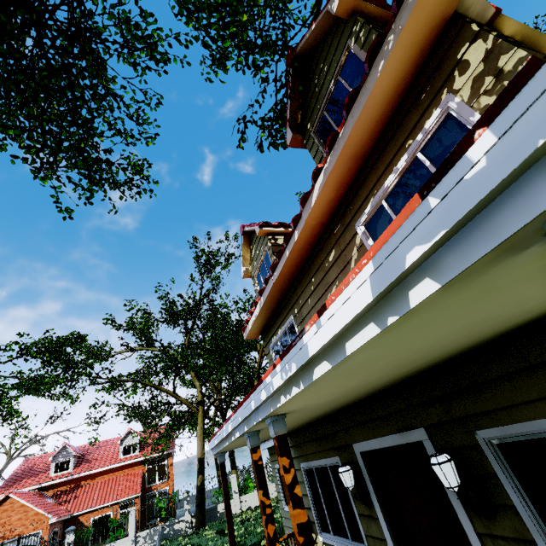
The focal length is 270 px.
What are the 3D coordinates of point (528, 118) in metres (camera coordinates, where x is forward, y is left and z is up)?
(0.73, -0.68, 0.41)

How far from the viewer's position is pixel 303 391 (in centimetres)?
221

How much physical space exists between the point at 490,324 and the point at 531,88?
67.1 inches

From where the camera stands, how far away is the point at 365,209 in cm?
420

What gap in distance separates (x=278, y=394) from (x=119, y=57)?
1086 centimetres

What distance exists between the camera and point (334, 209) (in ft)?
16.1

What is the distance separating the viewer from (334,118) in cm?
491

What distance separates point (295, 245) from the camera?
18.0ft

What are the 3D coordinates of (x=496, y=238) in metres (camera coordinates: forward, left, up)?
(0.86, -0.71, 0.11)

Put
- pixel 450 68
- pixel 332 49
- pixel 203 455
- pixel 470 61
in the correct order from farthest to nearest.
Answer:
pixel 203 455 > pixel 332 49 > pixel 450 68 > pixel 470 61

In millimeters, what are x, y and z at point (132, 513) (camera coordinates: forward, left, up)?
(17328, 8908, -15243)

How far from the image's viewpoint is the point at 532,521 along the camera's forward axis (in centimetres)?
241

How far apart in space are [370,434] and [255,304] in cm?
438

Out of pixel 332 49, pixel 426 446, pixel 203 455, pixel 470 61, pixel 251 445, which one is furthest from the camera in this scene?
pixel 203 455

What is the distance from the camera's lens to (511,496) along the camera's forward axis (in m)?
2.54

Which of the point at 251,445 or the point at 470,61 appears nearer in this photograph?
the point at 470,61

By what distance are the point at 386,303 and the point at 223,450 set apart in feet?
19.7

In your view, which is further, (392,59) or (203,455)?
(203,455)

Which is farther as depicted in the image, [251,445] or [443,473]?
[251,445]

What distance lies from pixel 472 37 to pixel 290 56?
12.7 feet

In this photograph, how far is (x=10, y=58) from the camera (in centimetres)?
372

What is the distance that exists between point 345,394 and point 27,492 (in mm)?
34577

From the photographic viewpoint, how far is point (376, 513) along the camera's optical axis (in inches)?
166
